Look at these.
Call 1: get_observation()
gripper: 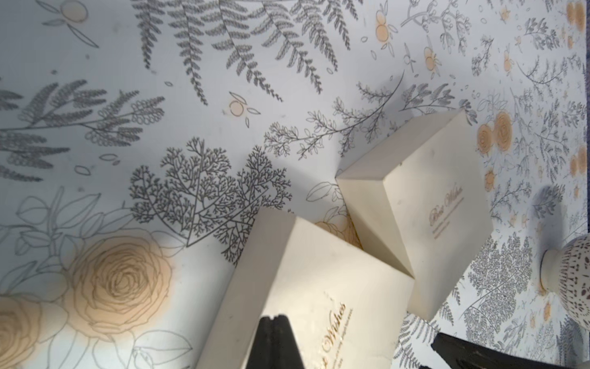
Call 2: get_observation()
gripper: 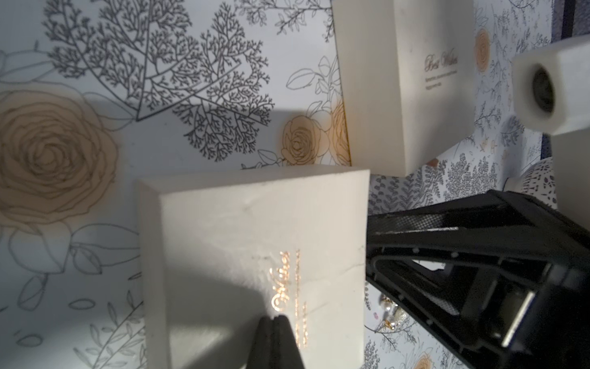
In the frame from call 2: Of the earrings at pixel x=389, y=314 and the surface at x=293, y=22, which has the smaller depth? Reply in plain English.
The surface at x=293, y=22 is the nearer one.

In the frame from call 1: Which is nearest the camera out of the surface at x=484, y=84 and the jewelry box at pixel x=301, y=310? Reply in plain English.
The jewelry box at pixel x=301, y=310 is nearer.

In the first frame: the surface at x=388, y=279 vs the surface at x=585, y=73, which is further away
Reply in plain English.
The surface at x=585, y=73 is deeper.

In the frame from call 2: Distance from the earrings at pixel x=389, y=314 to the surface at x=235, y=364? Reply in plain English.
Roughly 6.7 in.

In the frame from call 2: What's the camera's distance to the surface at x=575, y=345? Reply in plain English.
The depth is 4.6 in.

